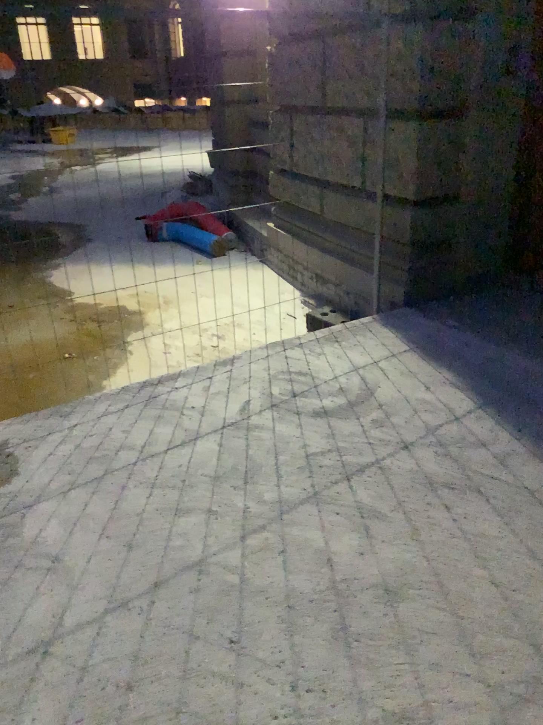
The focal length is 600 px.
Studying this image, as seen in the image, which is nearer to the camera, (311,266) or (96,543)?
(96,543)

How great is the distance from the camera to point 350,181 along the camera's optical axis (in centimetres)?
391

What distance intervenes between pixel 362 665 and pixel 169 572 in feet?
2.21

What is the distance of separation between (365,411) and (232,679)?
1.43 meters

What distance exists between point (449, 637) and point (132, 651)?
88 cm

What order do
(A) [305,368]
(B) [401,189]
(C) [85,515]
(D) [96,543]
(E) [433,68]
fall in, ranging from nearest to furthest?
1. (D) [96,543]
2. (C) [85,515]
3. (A) [305,368]
4. (E) [433,68]
5. (B) [401,189]

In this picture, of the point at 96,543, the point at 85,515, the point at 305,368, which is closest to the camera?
the point at 96,543

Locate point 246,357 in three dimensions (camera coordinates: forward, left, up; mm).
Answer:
(3361, 136, -13)

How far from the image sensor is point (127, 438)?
2.67 m

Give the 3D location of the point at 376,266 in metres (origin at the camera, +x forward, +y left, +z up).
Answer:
(3.88, -0.68, 0.57)

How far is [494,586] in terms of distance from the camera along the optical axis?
1.80 meters

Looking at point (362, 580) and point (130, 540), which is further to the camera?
point (130, 540)

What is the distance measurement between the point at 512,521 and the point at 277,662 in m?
0.95

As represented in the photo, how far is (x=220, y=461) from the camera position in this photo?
248 centimetres

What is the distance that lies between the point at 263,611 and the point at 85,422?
141 centimetres

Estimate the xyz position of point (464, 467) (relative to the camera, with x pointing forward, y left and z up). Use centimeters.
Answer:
(234, -75, -44)

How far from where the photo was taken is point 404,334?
351cm

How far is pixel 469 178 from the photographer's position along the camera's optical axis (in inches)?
148

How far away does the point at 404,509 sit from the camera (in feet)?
7.03

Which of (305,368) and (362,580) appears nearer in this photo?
(362,580)

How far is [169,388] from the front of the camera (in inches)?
121

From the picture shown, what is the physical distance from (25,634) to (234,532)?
71 centimetres

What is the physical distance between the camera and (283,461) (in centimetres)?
245
